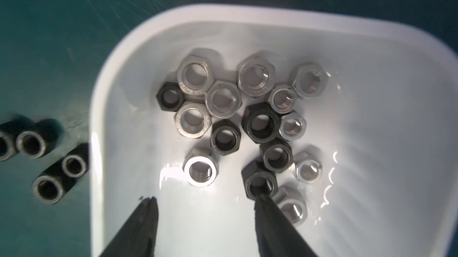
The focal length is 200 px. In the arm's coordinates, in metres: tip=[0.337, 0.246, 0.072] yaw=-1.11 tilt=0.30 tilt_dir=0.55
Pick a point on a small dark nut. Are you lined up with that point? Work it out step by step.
Small dark nut: pixel (170, 95)
Spot straight below the gripper: (203, 165)
Offset right in the image ≈ -0.023 m
Offset up in the image ≈ 0.048 m
Image right, in the arm's axes = (cos(yaw), sin(yaw)) = (cos(-1.11), sin(-1.11)) = (0.445, -0.896)
Image up, in the arm's axes = (-sin(yaw), cos(yaw)) = (0.896, 0.445)
Move = offset right * image right + offset up * image up = -0.023 * (0.445, -0.896) + 0.048 * (0.896, 0.445) = (0.033, 0.042) m
Target = tip + move = (0.337, 0.246) + (0.033, 0.042) = (0.370, 0.288) m
Distance to move = sqrt(0.033^2 + 0.042^2) = 0.053 m
Lined up (within 0.02 m)? 0.053 >= 0.02, so no
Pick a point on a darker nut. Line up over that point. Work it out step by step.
Darker nut: pixel (226, 135)
Spot straight below the gripper: (203, 165)
Offset right in the image ≈ 0.016 m
Offset up in the image ≈ 0.022 m
Image right, in the arm's axes = (cos(yaw), sin(yaw)) = (cos(-1.11), sin(-1.11)) = (0.445, -0.896)
Image up, in the arm's axes = (-sin(yaw), cos(yaw)) = (0.896, 0.445)
Move = offset right * image right + offset up * image up = 0.016 * (0.445, -0.896) + 0.022 * (0.896, 0.445) = (0.027, -0.005) m
Target = tip + move = (0.337, 0.246) + (0.027, -0.005) = (0.364, 0.241) m
Distance to move = sqrt(0.027^2 + (-0.005)^2) = 0.027 m
Already lined up (within 0.02 m)? 0.027 >= 0.02, so no
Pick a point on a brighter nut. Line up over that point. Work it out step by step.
Brighter nut: pixel (194, 72)
Spot straight below the gripper: (203, 165)
Offset right in the image ≈ -0.006 m
Offset up in the image ≈ 0.063 m
Image right, in the arm's axes = (cos(yaw), sin(yaw)) = (cos(-1.11), sin(-1.11)) = (0.445, -0.896)
Image up, in the arm's axes = (-sin(yaw), cos(yaw)) = (0.896, 0.445)
Move = offset right * image right + offset up * image up = -0.006 * (0.445, -0.896) + 0.063 * (0.896, 0.445) = (0.054, 0.033) m
Target = tip + move = (0.337, 0.246) + (0.054, 0.033) = (0.391, 0.279) m
Distance to move = sqrt(0.054^2 + 0.033^2) = 0.063 m
Already lined up (within 0.02 m)? 0.063 >= 0.02, so no
